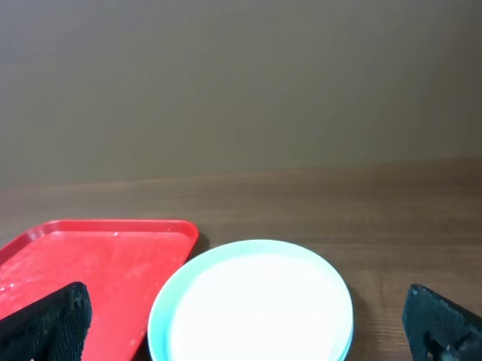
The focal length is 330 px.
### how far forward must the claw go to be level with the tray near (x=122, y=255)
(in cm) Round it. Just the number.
28

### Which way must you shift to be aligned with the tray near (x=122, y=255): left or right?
left

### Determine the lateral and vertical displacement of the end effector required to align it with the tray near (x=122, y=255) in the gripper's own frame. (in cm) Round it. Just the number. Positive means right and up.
[-17, -20]

